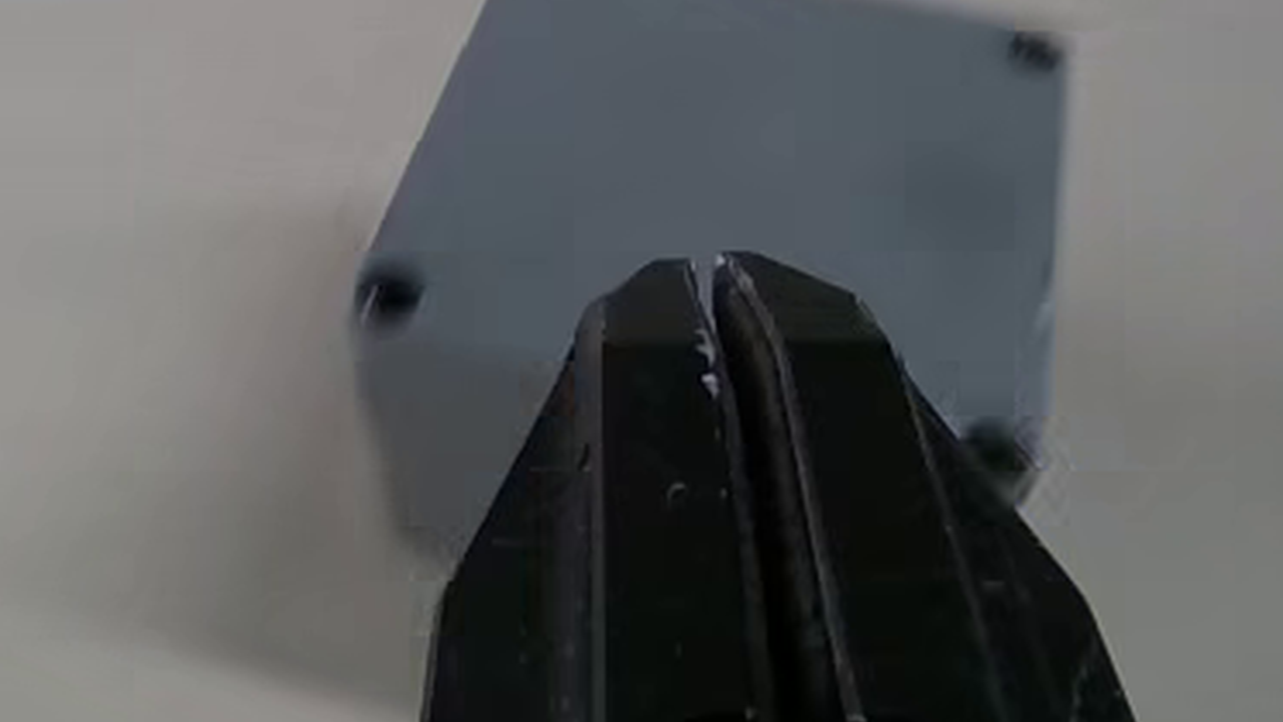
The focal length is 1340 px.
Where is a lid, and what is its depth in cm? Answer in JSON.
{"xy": [765, 118], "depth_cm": 17.0}
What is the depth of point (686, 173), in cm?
16.4
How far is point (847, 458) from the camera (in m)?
0.068
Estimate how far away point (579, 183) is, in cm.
16.3
